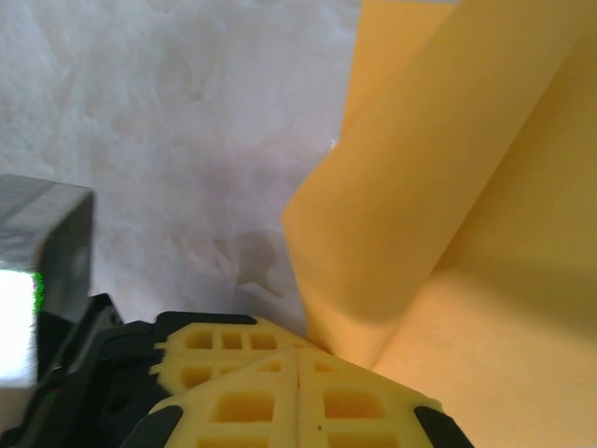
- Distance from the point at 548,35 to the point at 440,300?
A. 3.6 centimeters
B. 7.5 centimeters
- B.
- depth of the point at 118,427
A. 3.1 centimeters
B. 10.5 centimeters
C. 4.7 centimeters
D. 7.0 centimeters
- B.
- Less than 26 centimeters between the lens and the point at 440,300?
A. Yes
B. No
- A.
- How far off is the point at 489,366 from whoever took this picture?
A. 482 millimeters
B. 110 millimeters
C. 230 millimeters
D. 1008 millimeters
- B.
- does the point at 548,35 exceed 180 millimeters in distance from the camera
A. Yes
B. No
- B.
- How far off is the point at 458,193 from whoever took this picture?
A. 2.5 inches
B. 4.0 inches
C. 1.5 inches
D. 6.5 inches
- B.
